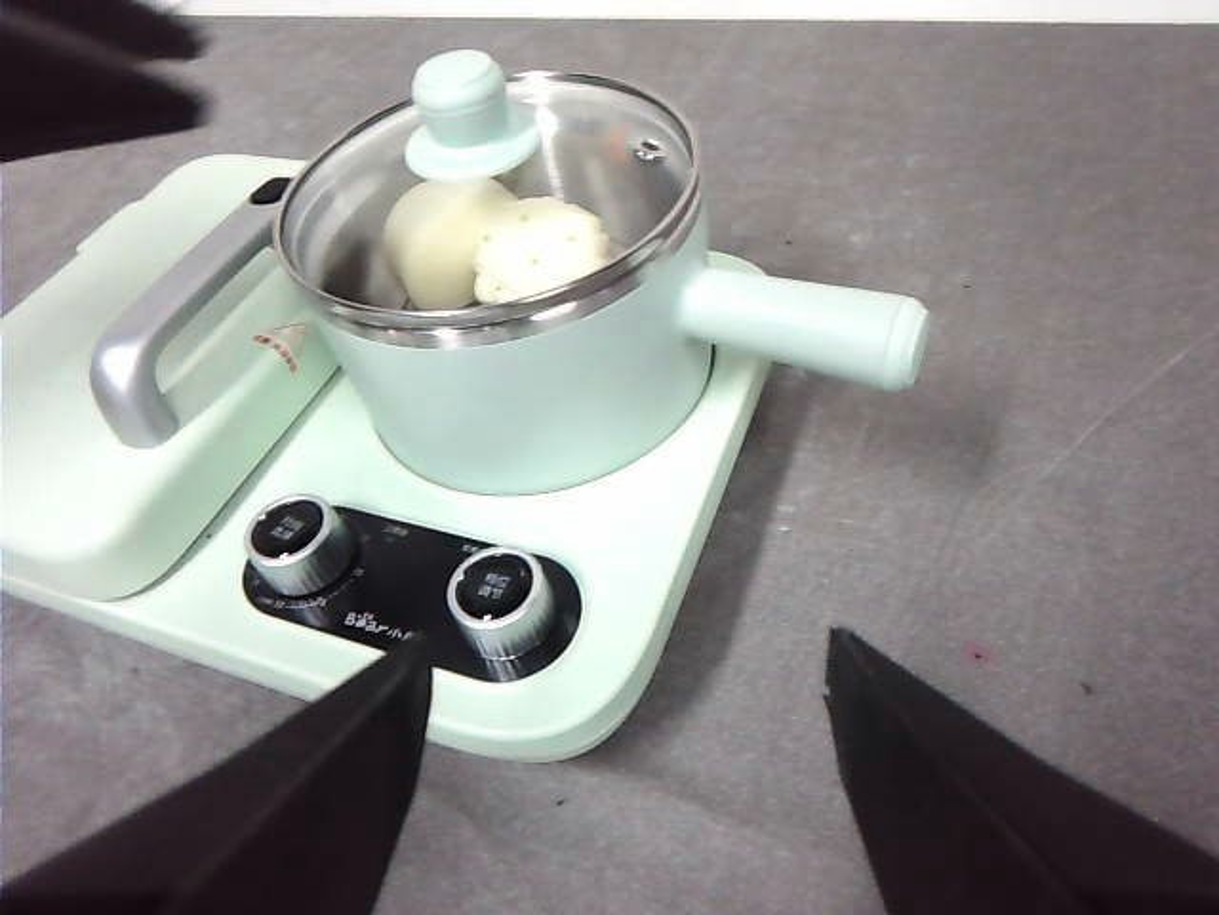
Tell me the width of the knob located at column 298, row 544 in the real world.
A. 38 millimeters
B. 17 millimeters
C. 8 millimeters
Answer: A
